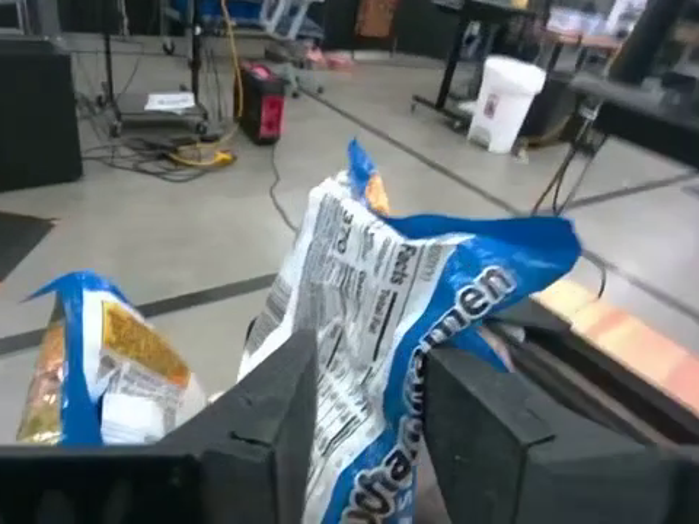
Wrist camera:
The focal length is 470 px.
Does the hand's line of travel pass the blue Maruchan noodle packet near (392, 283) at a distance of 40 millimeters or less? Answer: yep
